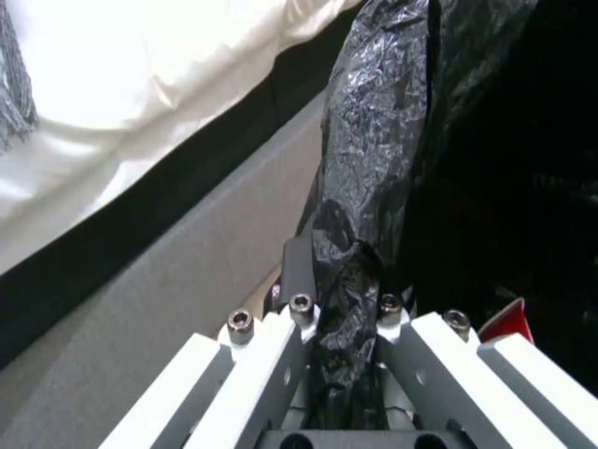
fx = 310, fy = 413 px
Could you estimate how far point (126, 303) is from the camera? 15.9 inches
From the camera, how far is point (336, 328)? 3.8 inches
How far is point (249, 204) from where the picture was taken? 21.2 inches
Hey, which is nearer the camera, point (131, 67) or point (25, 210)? point (25, 210)
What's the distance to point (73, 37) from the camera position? 10.4 inches
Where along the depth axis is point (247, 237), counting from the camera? 21.6 inches
